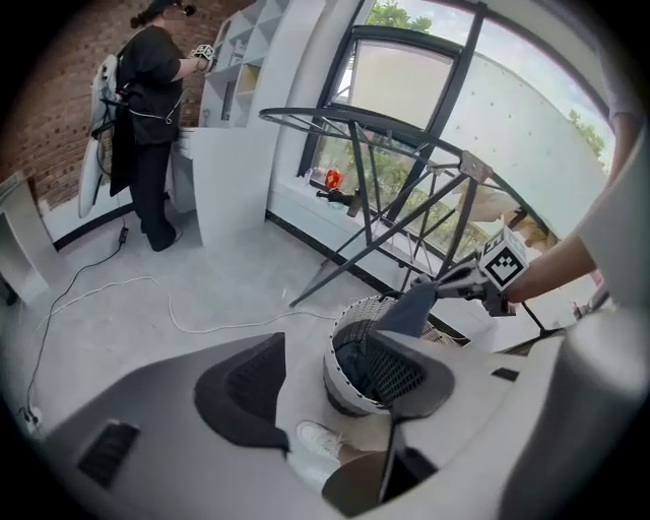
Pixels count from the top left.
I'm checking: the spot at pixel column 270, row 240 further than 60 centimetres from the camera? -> yes
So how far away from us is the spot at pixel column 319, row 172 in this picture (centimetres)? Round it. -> Estimated at 135 centimetres.
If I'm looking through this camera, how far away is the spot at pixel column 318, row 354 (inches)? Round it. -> I'd estimate 26 inches.
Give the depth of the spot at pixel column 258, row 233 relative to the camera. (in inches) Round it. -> Somewhere near 48 inches.
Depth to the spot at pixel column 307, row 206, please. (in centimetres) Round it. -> About 114 centimetres from the camera.
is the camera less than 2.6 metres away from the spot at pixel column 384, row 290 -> yes
